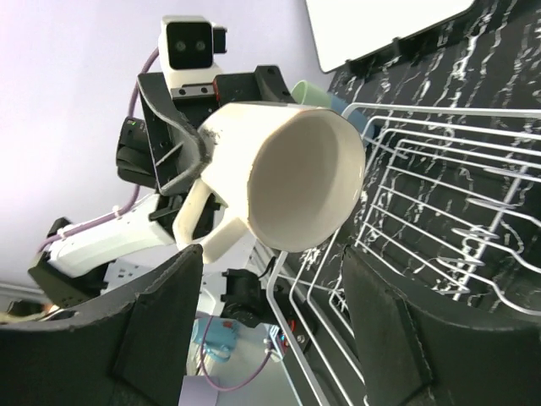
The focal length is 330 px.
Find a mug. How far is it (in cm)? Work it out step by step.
Location: (284, 171)
Edges: (193, 183), (362, 183)
Span in pixels = 362 - 193 = 169 px
Actual span: about 11.2 cm
Depth = focal length * actual span / span in pixels = 330 * 11.2 / 169 = 21.9 cm
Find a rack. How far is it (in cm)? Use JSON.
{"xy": [445, 216], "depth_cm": 39.5}
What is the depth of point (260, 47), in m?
0.768
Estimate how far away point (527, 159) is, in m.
0.329
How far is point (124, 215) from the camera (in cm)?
43.0
